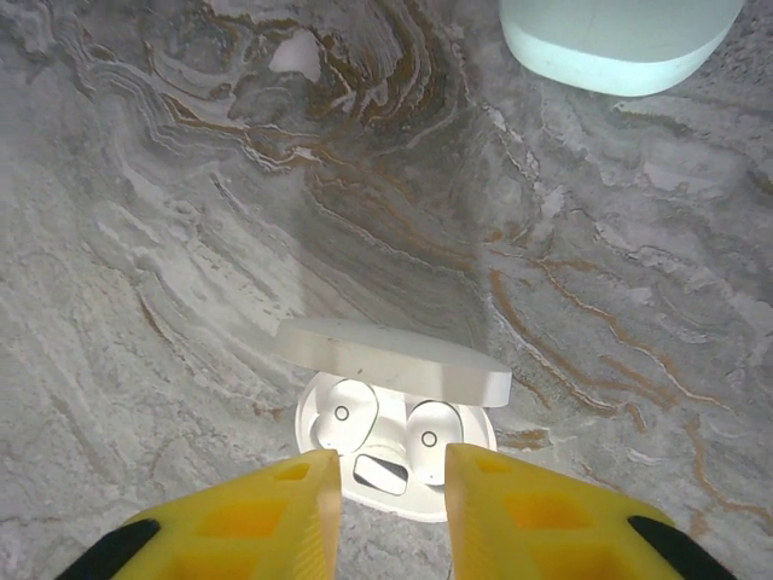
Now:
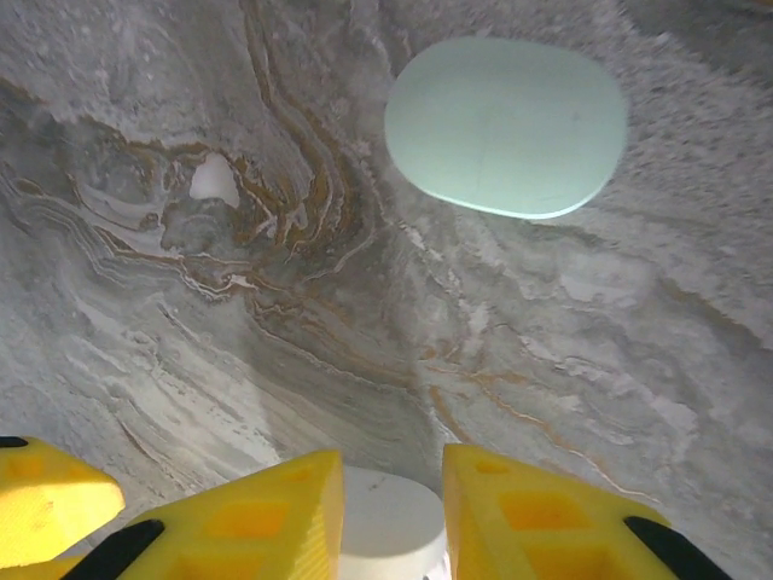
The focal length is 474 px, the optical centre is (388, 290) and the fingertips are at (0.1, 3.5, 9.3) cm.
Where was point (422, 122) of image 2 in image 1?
out of view
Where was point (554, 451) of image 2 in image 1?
[618, 347]
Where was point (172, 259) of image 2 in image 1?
[236, 129]
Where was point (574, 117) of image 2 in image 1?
out of view
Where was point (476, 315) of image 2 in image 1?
[550, 199]
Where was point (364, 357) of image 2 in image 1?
[423, 236]
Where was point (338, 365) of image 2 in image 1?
[394, 244]
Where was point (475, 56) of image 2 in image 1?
out of view
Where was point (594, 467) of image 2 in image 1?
[661, 366]
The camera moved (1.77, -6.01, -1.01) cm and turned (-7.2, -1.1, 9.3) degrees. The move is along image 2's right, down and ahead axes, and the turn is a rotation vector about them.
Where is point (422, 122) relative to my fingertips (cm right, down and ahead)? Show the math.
Same point in image 1: out of view, so can't triangulate
Estimated depth ~ 12.0 cm
Right of the camera = (x - centre x) * depth / focal length = (422 - 388) * 12.0 / 474 = 0.9 cm
Down from the camera = (y - centre y) * depth / focal length = (122 - 290) * 12.0 / 474 = -4.3 cm
From the fingertips = (right, down, depth) - fingertips = (0.9, -4.3, 12.0) - (0.1, 3.5, 9.3) = (0.8, -7.8, 2.7) cm
Would the fingertips close on that exact spot? no
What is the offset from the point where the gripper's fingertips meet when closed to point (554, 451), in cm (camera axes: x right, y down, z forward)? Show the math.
Same point in image 1: (618, 347)
Lens distortion: small
With the camera's turn undone = (618, 347) rotated by (7.2, 1.1, -9.3) degrees = (630, 249)
Shift in y = 249 - 451 = -202 px
Pixels from centre = 249 - 290 = -41 px
Depth = (focal length * move down - pixels from centre * move ahead) / shift = (474 * (-6.01) - (-41) * (-1.01)) / (-202) = (-2848.74 - 41.41) / (-202) = -2890.15 / (-202) = 14.3 cm
Right of the camera = (x - centre x) * depth / focal length = (554 - 388) * 14.3 / 474 = 5.0 cm
Down from the camera = (y - centre y) * depth / focal length = (451 - 290) * 14.3 / 474 = 4.9 cm
From the fingertips = (right, down, depth) - fingertips = (5.0, 4.9, 14.3) - (0.1, 3.5, 9.3) = (4.9, 1.4, 5.0) cm
Would the fingertips close on that exact spot? no
